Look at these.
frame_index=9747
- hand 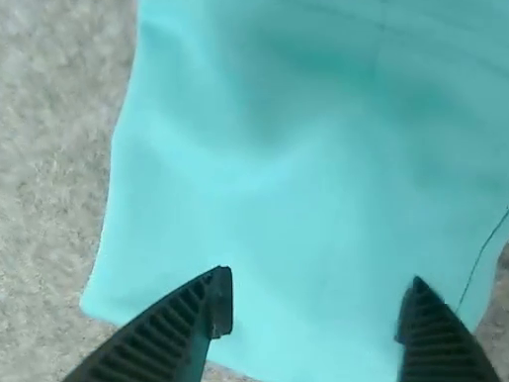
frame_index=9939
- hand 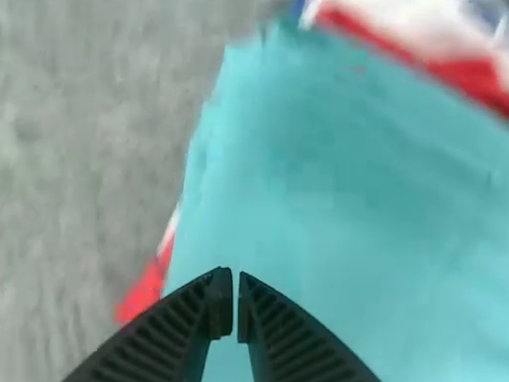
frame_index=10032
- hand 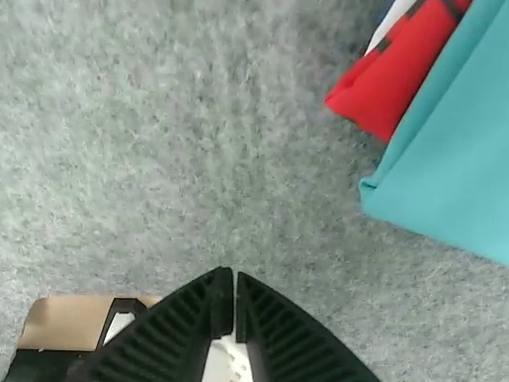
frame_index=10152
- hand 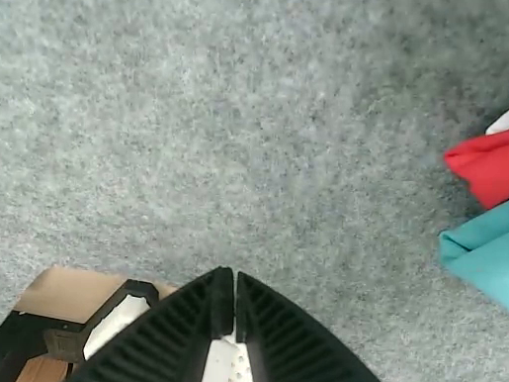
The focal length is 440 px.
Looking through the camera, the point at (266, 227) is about 18.5 cm away.
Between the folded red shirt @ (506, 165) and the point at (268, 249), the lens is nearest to the folded red shirt @ (506, 165).
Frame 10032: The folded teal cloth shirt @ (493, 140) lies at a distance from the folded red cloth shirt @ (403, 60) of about 3.2 cm.
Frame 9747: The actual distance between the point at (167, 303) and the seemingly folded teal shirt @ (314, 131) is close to 8.5 cm.
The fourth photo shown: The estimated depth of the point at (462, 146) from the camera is 14.7 cm.
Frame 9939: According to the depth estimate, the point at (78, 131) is 18.6 cm from the camera.
